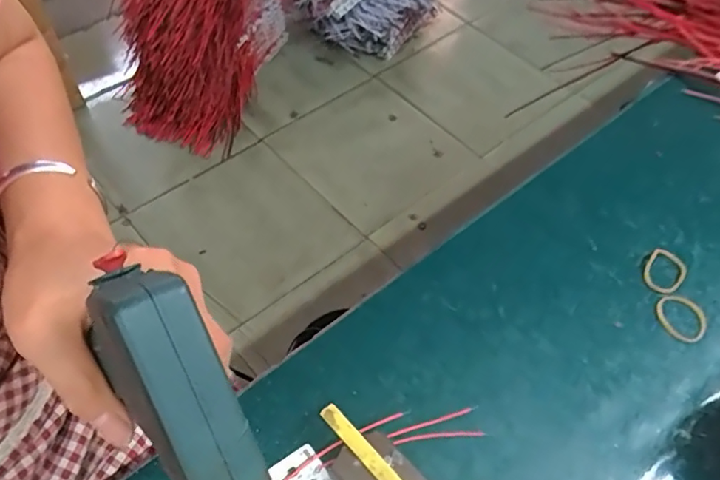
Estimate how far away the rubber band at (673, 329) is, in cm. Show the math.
Endpoints: (656, 316), (706, 317)
Physical size ≈ 3.2 cm
Size in the image = √((706 - 656)² + (317 - 316)²) = 50 px
Focal length ≈ 540 px
Distance = focal length × physical size / size in the image = 540 × 3.2 / 50 = 34.6 cm
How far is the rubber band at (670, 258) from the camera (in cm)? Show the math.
Endpoints: (664, 249), (664, 294)
Physical size ≈ 3.0 cm
Size in the image = 294 - 249 = 45 px
Distance = focal length × physical size / size in the image = 540 × 3.0 / 45 = 36.0 cm
